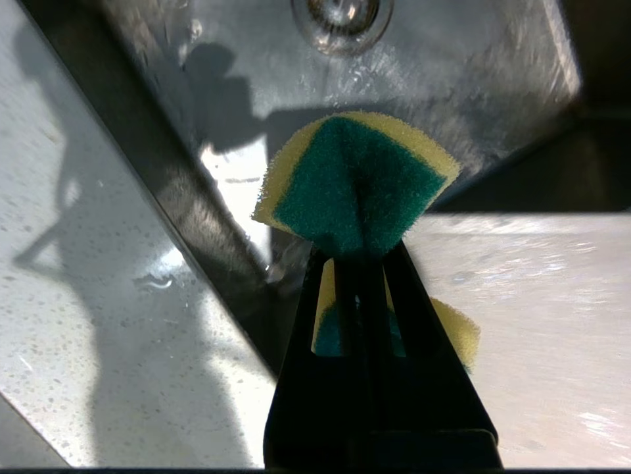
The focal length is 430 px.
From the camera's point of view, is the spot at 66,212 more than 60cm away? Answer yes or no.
No.
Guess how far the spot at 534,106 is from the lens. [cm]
56.6cm.
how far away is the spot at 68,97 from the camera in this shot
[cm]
28.1cm.
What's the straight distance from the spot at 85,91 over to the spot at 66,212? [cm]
8.4cm.
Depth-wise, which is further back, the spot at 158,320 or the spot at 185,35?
The spot at 185,35.
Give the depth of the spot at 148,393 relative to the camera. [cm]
32.4cm.
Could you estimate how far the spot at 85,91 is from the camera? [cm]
29.3cm.
